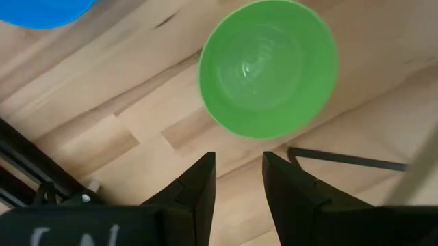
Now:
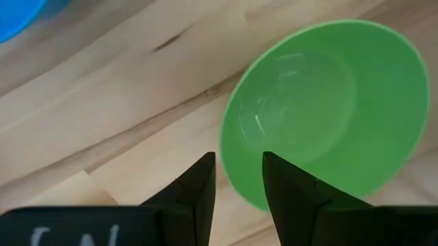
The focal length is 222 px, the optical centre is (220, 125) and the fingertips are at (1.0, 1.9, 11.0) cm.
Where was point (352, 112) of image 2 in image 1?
[299, 70]
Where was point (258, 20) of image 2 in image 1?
[226, 3]
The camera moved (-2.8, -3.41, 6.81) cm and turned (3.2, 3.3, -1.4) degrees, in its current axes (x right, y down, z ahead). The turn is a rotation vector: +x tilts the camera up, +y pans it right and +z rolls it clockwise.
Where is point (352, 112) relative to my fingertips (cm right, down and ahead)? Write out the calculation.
In image 1: (299, 70)
Lens distortion: small
With the camera's turn undone = (299, 70) rotated by (-3.2, -3.3, 1.4) degrees = (285, 86)
Parallax in x = 285 - 352 = -67 px
Pixels from centre = 285 - 220 = 65 px
Depth = (focal length · move right - pixels from centre · move ahead) / parallax = (222 · (-2.8) - 65 · 6.81) / (-67) = (-621.6 - 442.65) / (-67) = -1064.25 / (-67) = 15.9 cm
Right of the camera = (x - centre x) · depth / focal length = (352 - 220) · 15.9 / 222 = 9.5 cm
Down from the camera = (y - centre y) · depth / focal length = (112 - 125) · 15.9 / 222 = -0.9 cm
From the fingertips = (right, down, depth) - fingertips = (9.5, -0.9, 15.9) - (1.0, 1.9, 11.0) = (8.5, -2.8, 4.9) cm
Would the fingertips close on that exact spot? no
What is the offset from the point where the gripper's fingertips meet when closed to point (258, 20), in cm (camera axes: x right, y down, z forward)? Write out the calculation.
In image 1: (226, 3)
Lens distortion: small
With the camera's turn undone = (226, 3) rotated by (-3.2, -3.3, 1.4) degrees = (216, 19)
Parallax in x = 216 - 258 = -42 px
Pixels from centre = 216 - 220 = -4 px
Depth = (focal length · move right - pixels from centre · move ahead) / parallax = (222 · (-2.8) - (-4) · 6.81) / (-42) = (-621.6 - (-27.24)) / (-42) = -594.36 / (-42) = 14.2 cm
Right of the camera = (x - centre x) · depth / focal length = (258 - 220) · 14.2 / 222 = 2.4 cm
Down from the camera = (y - centre y) · depth / focal length = (20 - 125) · 14.2 / 222 = -6.7 cm
From the fingertips = (right, down, depth) - fingertips = (2.4, -6.7, 14.2) - (1.0, 1.9, 11.0) = (1.4, -8.6, 3.2) cm
Would the fingertips close on that exact spot? no
